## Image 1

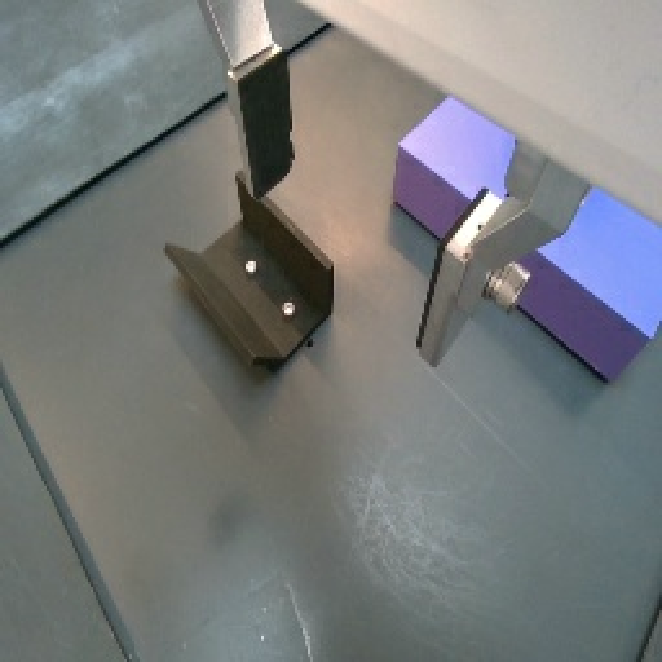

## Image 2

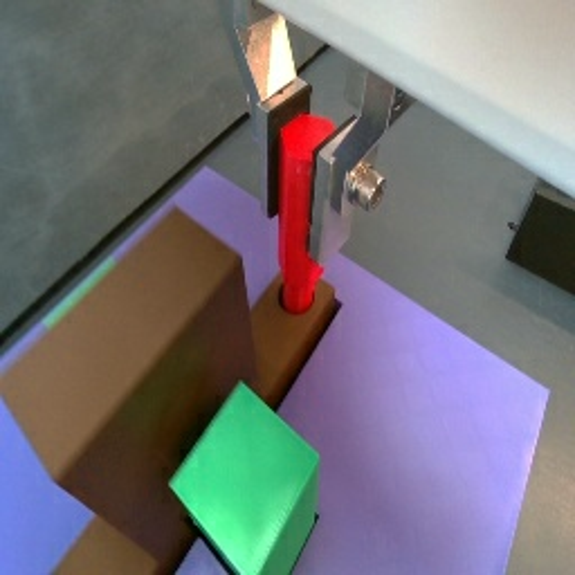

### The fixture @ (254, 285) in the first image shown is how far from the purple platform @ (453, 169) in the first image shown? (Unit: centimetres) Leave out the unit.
19.4

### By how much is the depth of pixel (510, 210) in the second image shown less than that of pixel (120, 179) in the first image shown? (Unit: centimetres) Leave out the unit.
13.2

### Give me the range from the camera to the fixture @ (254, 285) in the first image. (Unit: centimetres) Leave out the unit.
36.2

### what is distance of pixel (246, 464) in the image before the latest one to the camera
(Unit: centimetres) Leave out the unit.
30.0

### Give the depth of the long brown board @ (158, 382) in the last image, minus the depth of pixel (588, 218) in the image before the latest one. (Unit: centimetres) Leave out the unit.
-24.5

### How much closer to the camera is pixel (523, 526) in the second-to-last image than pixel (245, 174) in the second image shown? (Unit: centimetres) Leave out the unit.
5.9

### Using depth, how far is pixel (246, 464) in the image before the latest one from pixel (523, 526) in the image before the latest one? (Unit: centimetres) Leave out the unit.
20.1

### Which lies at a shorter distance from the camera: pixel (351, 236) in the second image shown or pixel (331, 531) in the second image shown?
pixel (331, 531) in the second image shown

